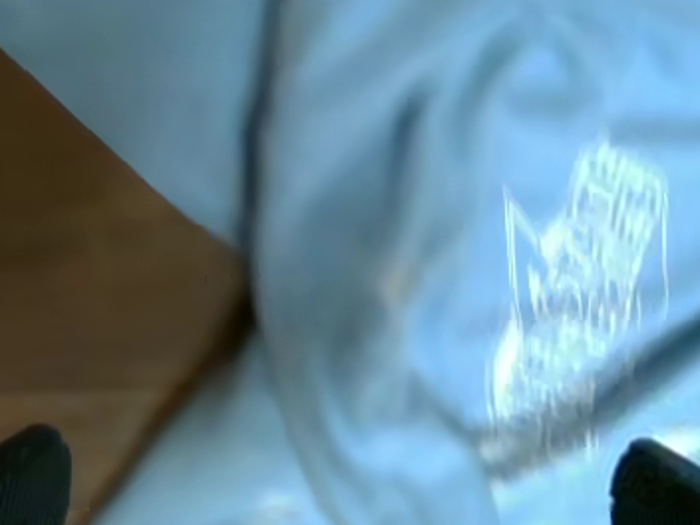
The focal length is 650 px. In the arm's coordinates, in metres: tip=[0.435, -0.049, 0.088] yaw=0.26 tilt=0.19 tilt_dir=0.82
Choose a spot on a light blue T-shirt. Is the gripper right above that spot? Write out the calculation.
Light blue T-shirt: pixel (557, 112)
Where the gripper would land: (288, 237)
Offset right in the picture ≈ 0.077 m
Offset up in the picture ≈ 0.035 m
Picture right, in the arm's axes = (cos(yaw), sin(yaw)) = (cos(0.26), sin(0.26)) = (0.966, 0.257)
Picture up, in the arm's axes = (-sin(yaw), cos(yaw)) = (-0.257, 0.966)
Move = offset right × picture right + offset up × picture up = 0.077 × (0.966, 0.257) + 0.035 × (-0.257, 0.966) = (0.065, 0.054) m
Target = tip + move = (0.435, -0.049) + (0.065, 0.054) = (0.500, 0.005) m
Distance to move = √(0.065² + 0.054²) = 0.085 m
Lined up (within 0.02 m)? 0.085 ≥ 0.02, so no
